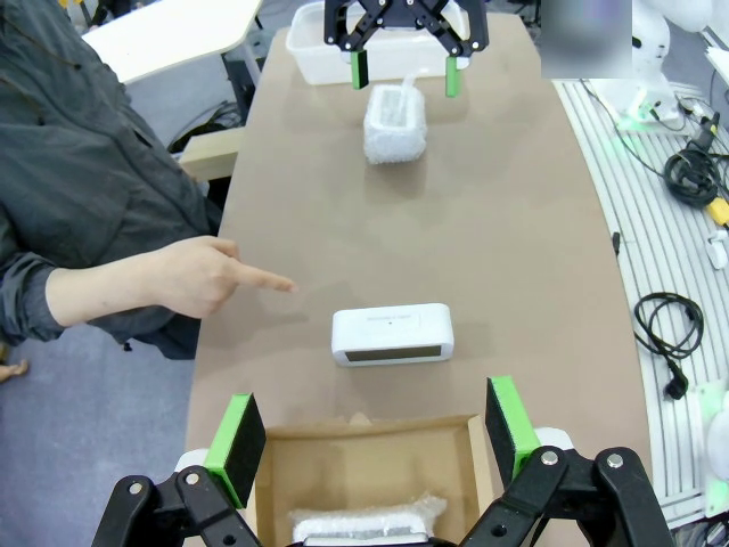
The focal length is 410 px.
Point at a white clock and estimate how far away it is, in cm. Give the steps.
Location: (391, 334)
Edge pixels: (332, 338), (452, 331)
Apparent size = √((452 − 332)² + (338 − 331)²) = 120 px
Real size ≈ 13.2 cm
Distance = focal length × real size / apparent size = 410 × 13.2 / 120 = 45.1 cm
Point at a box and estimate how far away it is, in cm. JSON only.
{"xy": [376, 479], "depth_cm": 44.3}
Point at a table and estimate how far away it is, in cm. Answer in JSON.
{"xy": [661, 331], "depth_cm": 59.3}
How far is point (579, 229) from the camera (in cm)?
55.2
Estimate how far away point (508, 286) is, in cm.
52.9
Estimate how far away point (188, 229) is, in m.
0.724
